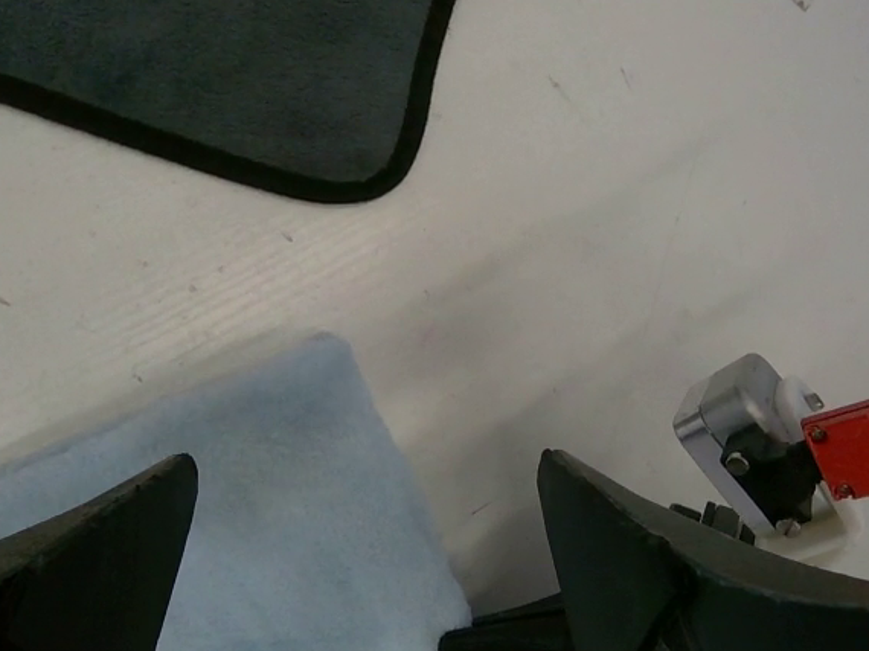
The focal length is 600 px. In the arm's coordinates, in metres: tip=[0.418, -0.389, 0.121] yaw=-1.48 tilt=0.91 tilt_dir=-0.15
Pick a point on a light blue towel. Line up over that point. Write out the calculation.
Light blue towel: at (316, 599)
Going straight down, the gripper lands at: (305, 426)
Gap right in the image ≈ 0.004 m
Gap up in the image ≈ -0.073 m
Image right, in the arm's axes = (cos(yaw), sin(yaw)) = (cos(-1.48), sin(-1.48)) = (0.091, -0.996)
Image up, in the arm's axes = (-sin(yaw), cos(yaw)) = (0.996, 0.091)
Move = gap right × image right + gap up × image up = 0.004 × (0.091, -0.996) + (-0.073) × (0.996, 0.091) = (-0.072, -0.011) m
Goal = tip + move = (0.418, -0.389) + (-0.072, -0.011) = (0.346, -0.400) m
Distance to move = √((-0.072)² + (-0.011)²) = 0.073 m
Lined up already (within 0.02 m)? 0.073 ≥ 0.02, so no
